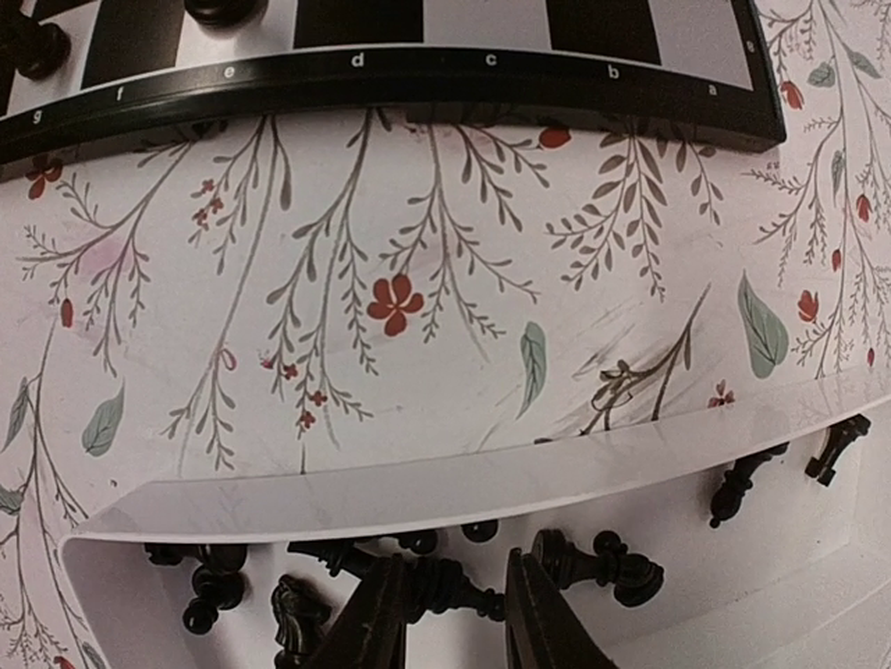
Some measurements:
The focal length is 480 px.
<question>Figure out the three-component gripper-frame offset to the tiny black plastic chessmen at x=638, y=579.
[A] 50 millimeters right / 20 millimeters down / 8 millimeters forward [B] 50 millimeters left / 20 millimeters down / 8 millimeters forward</question>
<answer>A</answer>
<question>The gripper must shift which way to line up with the black pawn at x=220, y=591, left or right?
[A] right [B] left</question>
<answer>B</answer>
<question>Find the gripper-frame vertical offset from the pointing axis to the black pawn at x=220, y=591.
[A] 24 millimeters up [B] 24 millimeters down</question>
<answer>B</answer>
